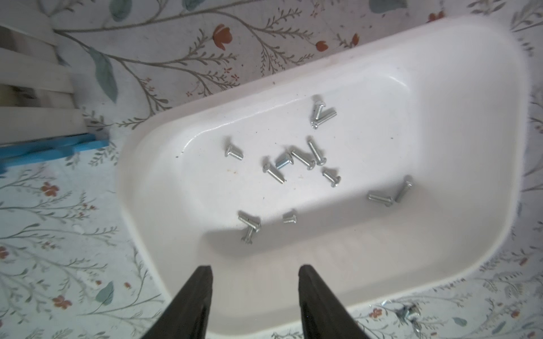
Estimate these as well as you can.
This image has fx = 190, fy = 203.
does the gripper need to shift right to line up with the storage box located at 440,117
Yes.
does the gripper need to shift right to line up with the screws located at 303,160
Yes.
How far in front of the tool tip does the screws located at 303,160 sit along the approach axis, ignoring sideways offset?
Estimated 9.2 centimeters.
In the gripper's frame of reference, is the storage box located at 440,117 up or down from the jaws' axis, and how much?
Go 5.4 centimeters up.
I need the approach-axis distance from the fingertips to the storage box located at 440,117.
Around 8.9 centimeters to go.
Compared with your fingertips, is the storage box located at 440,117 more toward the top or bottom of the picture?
The storage box located at 440,117 is closer to the top edge than the fingertips.
